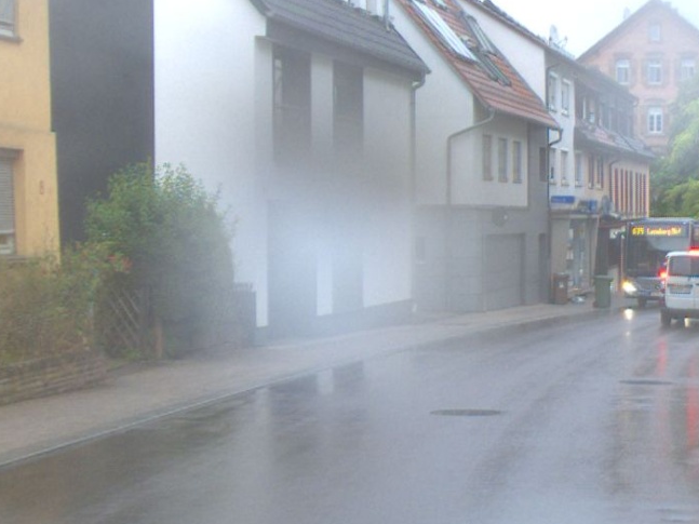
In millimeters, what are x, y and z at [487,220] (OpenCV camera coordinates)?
(4022, -1145, 50616)

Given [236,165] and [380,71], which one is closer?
[236,165]

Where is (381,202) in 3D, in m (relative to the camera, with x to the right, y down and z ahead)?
(0.76, -1.29, 40.02)

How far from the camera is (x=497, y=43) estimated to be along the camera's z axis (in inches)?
2448

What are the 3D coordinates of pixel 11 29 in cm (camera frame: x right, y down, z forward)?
(-424, -280, 2265)

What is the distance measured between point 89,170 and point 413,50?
42.0 ft

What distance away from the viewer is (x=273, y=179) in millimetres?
32688

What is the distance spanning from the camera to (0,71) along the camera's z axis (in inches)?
876

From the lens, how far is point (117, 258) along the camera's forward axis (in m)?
27.6

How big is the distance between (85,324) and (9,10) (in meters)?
3.90

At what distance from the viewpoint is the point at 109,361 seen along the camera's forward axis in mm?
23337

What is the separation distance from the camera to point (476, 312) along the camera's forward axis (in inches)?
1935

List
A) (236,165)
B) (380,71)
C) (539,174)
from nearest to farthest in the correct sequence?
(236,165) → (380,71) → (539,174)

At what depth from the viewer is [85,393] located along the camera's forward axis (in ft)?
72.4

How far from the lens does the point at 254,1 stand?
1248 inches

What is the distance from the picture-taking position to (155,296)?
1092 inches

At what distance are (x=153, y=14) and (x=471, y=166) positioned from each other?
19.5m

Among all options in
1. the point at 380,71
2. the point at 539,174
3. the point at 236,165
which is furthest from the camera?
the point at 539,174

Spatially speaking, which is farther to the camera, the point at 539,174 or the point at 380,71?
the point at 539,174

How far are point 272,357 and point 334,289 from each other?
7033mm

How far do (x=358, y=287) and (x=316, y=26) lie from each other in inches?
260

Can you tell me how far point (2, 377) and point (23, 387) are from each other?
0.60 m
